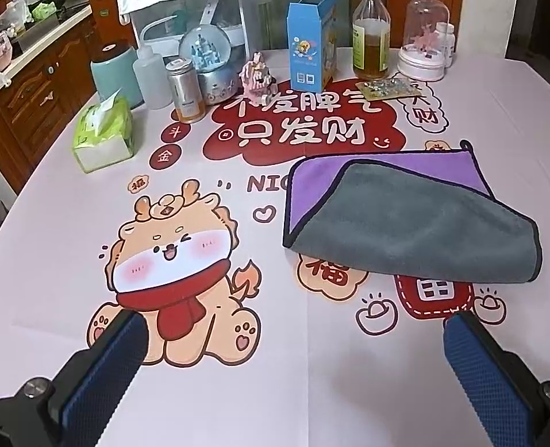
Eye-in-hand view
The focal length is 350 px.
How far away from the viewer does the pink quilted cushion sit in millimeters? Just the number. not in the image
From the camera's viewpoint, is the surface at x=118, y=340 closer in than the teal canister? yes
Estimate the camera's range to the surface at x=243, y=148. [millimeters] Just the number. 551
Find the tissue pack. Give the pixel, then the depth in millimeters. x=103, y=134, 532 millimetres
